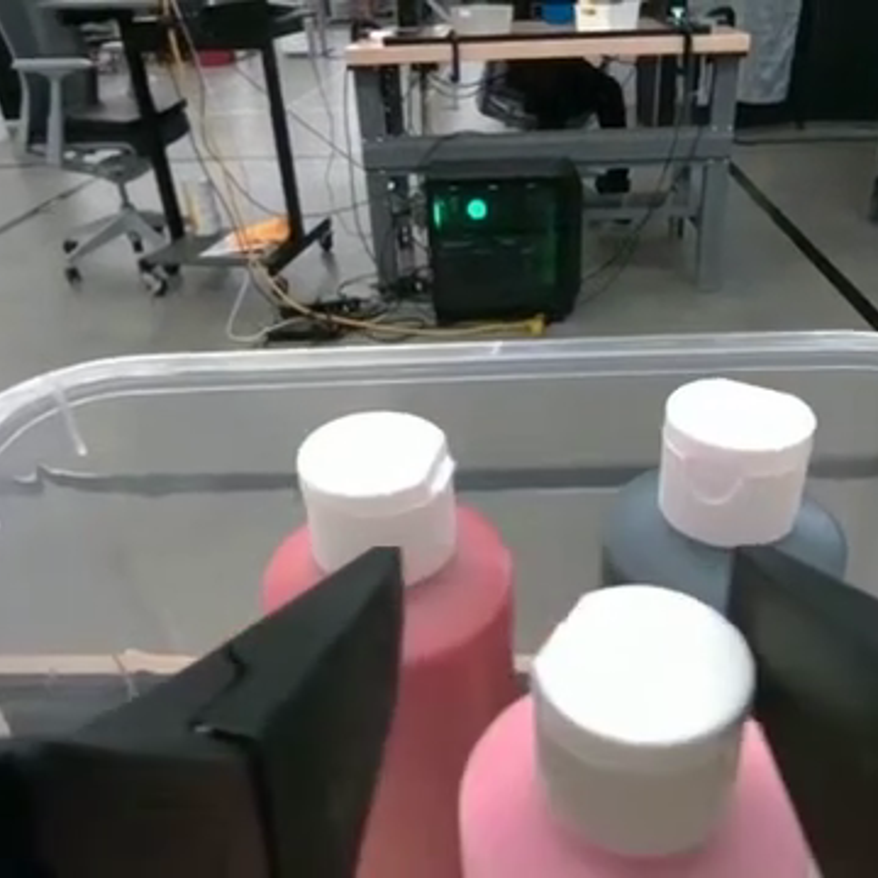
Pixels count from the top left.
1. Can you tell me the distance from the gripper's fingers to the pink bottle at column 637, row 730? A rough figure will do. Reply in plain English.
The distance separating the pink bottle at column 637, row 730 from the fingertips is 1 inch.
